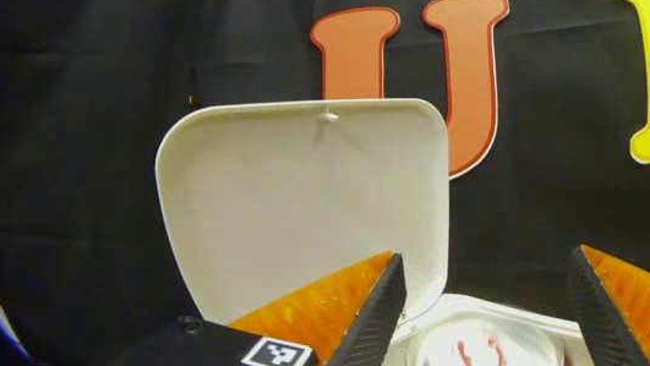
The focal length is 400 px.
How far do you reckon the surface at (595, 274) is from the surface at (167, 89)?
Roughly 70.5cm.
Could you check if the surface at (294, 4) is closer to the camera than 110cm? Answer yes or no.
Yes.
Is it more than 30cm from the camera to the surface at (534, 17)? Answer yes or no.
Yes.
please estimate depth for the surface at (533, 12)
Its depth is about 39.3cm.
